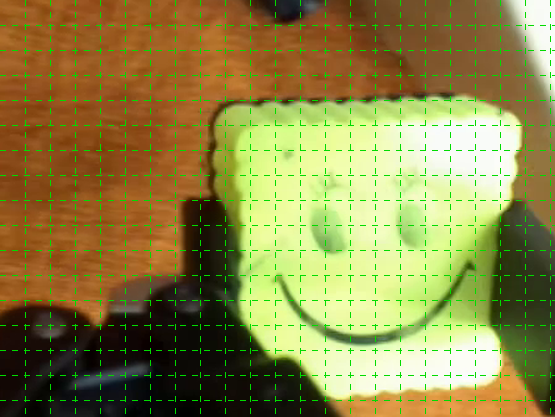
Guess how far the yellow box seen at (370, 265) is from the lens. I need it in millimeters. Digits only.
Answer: 148
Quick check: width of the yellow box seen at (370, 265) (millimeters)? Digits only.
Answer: 45
